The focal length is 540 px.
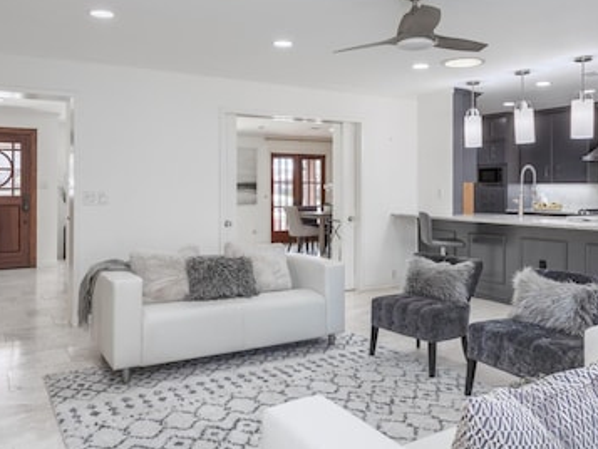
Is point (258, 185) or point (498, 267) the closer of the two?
point (498, 267)

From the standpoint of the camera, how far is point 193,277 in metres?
3.82

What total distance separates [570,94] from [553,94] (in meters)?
0.22

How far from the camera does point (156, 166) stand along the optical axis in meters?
4.97

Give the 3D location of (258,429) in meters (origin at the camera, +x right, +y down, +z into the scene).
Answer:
(-0.20, 1.03, 2.75)

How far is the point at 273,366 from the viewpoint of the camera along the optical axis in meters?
3.74

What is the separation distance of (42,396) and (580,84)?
19.0 feet

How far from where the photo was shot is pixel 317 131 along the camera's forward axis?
1070 centimetres

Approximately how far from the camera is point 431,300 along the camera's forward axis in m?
3.69

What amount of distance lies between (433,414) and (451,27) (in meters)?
2.50

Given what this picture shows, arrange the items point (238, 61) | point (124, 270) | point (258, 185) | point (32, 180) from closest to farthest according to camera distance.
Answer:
point (124, 270) → point (238, 61) → point (32, 180) → point (258, 185)

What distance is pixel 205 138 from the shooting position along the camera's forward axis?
522 centimetres

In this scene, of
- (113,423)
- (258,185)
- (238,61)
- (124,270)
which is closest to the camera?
(113,423)

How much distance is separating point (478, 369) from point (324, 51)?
2642mm

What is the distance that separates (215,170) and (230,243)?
3.54 ft

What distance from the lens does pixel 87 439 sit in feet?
8.69

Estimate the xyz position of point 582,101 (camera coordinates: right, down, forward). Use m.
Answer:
(2.44, -1.07, 4.59)

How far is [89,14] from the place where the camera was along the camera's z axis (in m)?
3.38

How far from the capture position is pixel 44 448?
8.47 feet

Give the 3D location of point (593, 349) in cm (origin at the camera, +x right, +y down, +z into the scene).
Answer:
(129, 54, 238)

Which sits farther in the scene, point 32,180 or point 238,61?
point 32,180

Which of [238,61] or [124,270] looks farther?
[238,61]

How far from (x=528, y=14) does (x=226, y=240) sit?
131 inches
